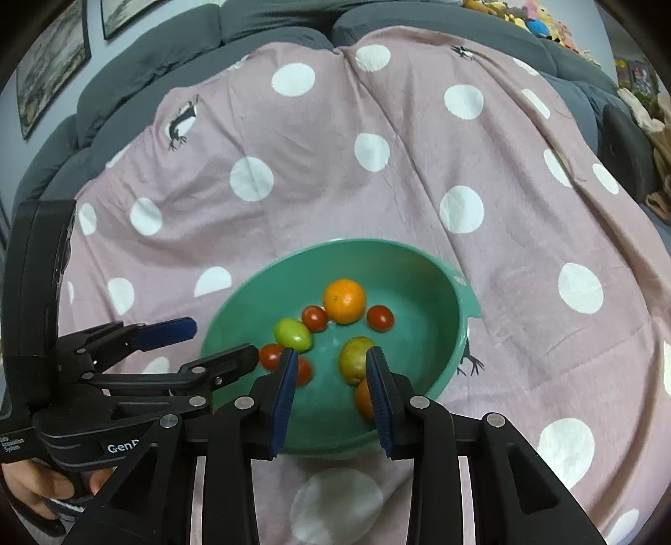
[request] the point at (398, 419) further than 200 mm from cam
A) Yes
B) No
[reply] B
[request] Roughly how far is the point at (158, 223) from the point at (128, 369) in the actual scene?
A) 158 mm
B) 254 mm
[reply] B
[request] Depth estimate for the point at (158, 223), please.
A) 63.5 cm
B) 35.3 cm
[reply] B
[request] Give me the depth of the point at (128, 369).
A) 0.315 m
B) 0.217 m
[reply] A
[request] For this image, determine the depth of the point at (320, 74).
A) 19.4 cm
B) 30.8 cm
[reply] B
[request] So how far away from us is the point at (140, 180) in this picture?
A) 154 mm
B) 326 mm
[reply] B
